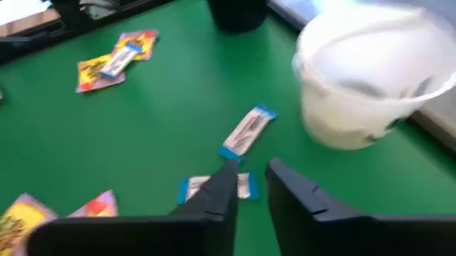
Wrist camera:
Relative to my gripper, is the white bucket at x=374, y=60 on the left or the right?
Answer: Right, judging by the image.
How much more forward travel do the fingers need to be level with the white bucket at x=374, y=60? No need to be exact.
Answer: 0.21m from the fingertips.
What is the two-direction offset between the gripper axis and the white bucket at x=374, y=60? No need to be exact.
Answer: Move 0.17m right and 0.03m up.
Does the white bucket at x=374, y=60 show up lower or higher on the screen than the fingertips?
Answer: The white bucket at x=374, y=60 is higher in the image.
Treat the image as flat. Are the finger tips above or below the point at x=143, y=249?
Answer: The finger tips appear above the point at x=143, y=249 in the image.
